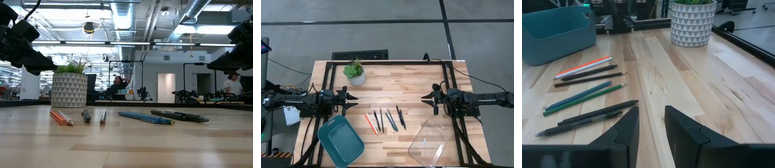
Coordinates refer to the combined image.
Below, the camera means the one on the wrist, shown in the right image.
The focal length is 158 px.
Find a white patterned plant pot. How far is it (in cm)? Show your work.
Position in the image: (692, 23)
Edges: (671, 23), (711, 23)
Span in the image = 711 − 671 = 40 px
Real span ≈ 12.3 cm
Distance = focal length × real span / span in the image = 158 × 12.3 / 40 = 48.6 cm
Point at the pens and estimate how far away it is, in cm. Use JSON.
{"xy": [586, 117], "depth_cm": 27.0}
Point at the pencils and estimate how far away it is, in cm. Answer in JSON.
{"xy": [583, 67], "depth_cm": 42.9}
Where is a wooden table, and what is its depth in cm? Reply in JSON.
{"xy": [714, 93], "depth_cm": 31.7}
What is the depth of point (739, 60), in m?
0.422
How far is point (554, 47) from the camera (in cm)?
46.9
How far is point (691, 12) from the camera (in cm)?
44.9
